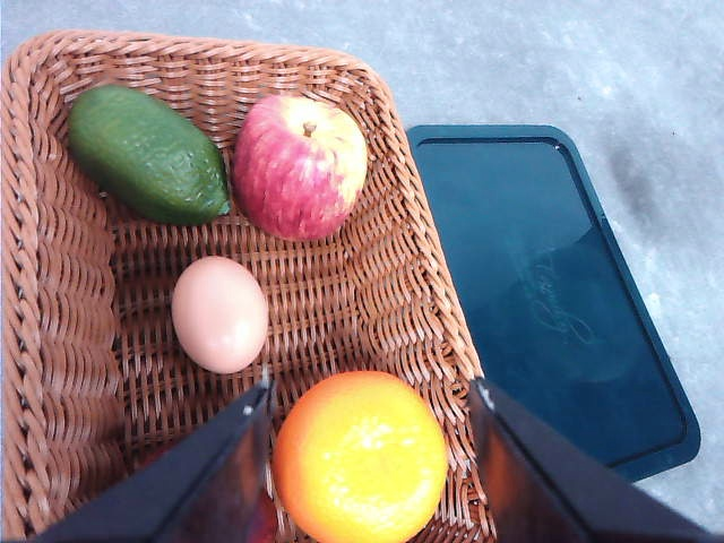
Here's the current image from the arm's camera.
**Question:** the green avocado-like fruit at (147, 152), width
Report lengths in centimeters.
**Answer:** 5.4 centimeters.

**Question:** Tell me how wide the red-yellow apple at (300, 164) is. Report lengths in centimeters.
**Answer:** 6.7 centimeters.

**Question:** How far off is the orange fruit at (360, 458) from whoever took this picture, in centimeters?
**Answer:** 21.2 centimeters.

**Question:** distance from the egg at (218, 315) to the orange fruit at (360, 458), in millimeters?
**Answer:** 91 millimeters.

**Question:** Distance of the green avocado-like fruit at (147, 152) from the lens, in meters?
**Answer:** 0.246 meters.

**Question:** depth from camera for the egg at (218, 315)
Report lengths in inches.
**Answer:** 9.4 inches.

